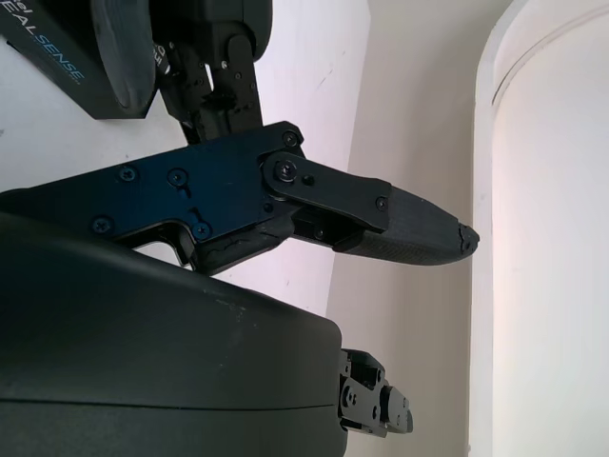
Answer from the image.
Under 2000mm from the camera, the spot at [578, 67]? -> Yep.
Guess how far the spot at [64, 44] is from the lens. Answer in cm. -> Its depth is about 18.3cm.
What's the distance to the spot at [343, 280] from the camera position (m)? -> It's roughly 0.685m from the lens.
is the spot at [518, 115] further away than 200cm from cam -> Nope.
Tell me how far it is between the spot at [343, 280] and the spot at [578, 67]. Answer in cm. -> Around 62.8cm, point to point.
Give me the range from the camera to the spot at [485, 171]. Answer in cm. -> Close to 65.6cm.
